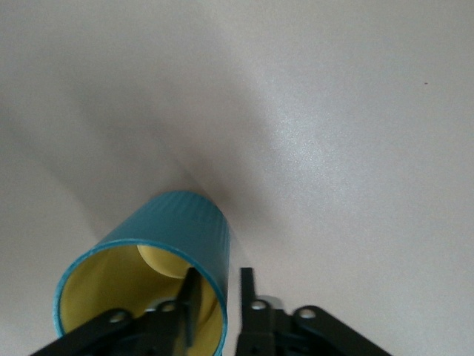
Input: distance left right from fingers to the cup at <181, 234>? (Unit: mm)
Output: left by 17 millimeters
